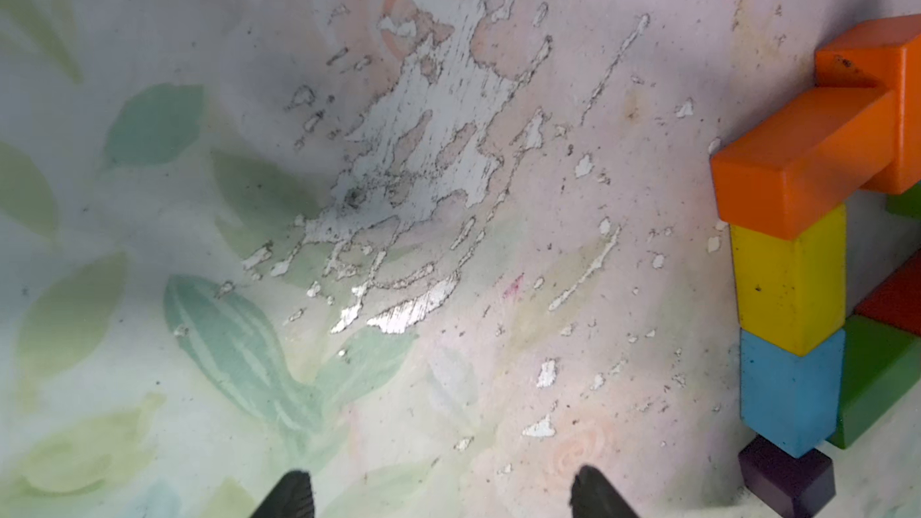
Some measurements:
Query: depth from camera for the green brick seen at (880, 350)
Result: The range from the camera to the green brick seen at (880, 350) is 0.228 metres.
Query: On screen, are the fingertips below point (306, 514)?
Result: No.
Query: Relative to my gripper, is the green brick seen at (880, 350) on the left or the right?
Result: For alignment with the green brick seen at (880, 350), the direction of travel is right.
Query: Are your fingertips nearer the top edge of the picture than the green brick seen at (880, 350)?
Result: No.
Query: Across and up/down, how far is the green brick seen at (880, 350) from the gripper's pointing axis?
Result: Aligning the claw with the green brick seen at (880, 350) in the gripper's frame takes 0.224 metres right and 0.074 metres down.
